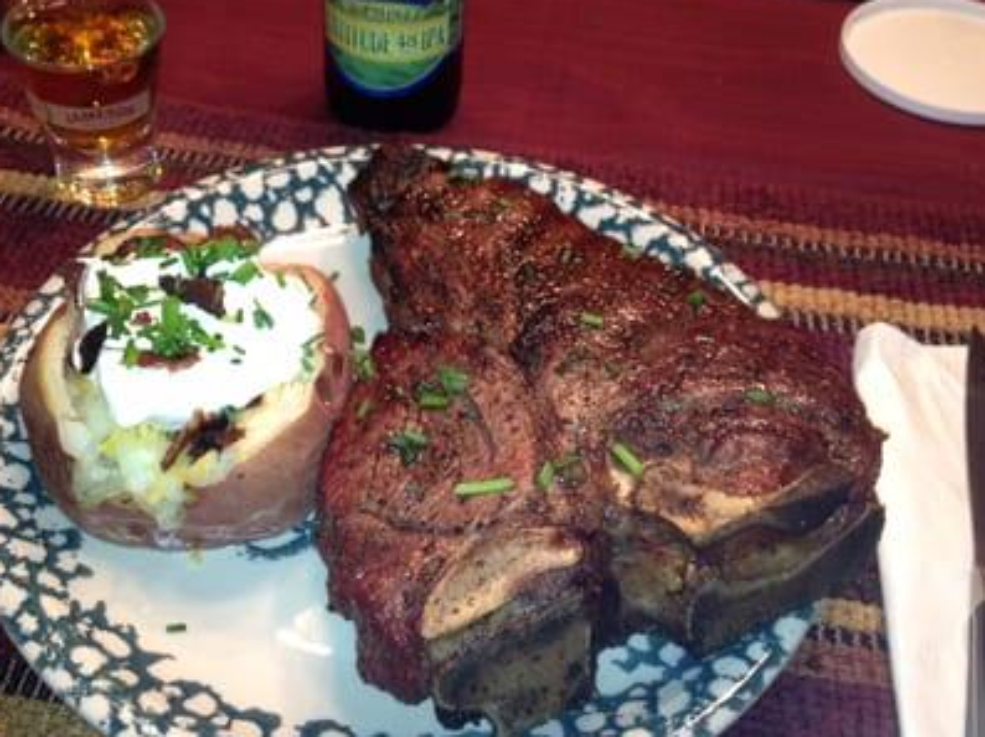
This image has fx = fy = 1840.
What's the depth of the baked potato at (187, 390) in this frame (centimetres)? 51.9
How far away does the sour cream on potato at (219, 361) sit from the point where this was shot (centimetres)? 52.5
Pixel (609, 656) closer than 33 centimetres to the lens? No.
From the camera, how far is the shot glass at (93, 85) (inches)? 25.9
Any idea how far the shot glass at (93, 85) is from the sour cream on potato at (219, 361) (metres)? 0.173
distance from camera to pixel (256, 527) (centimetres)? 53.3
